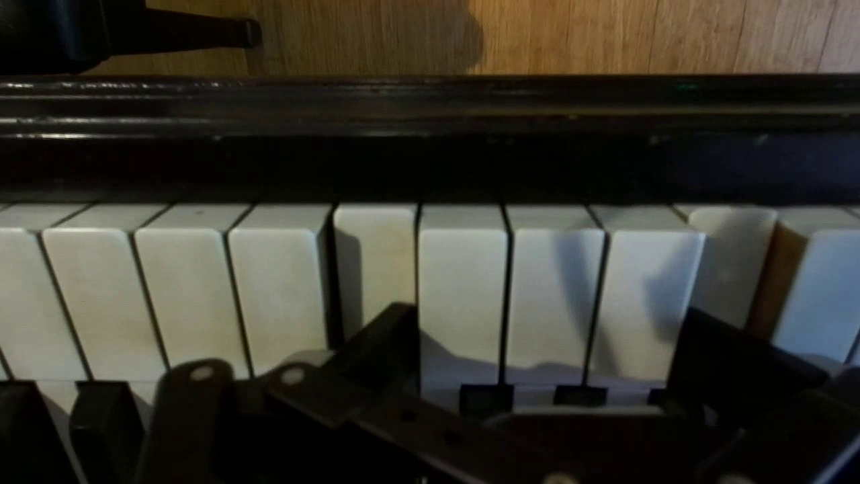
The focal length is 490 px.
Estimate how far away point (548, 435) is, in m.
0.090
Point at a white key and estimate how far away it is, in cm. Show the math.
Position in the image: (279, 236)
Opposite edges: (237, 289), (327, 289)
Apparent size = 327 - 237 = 90 px
True size: about 2.3 cm
Depth = focal length * true size / apparent size = 490 * 2.3 / 90 = 12.5 cm
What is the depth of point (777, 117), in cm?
13.1
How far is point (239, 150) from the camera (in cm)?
13.5
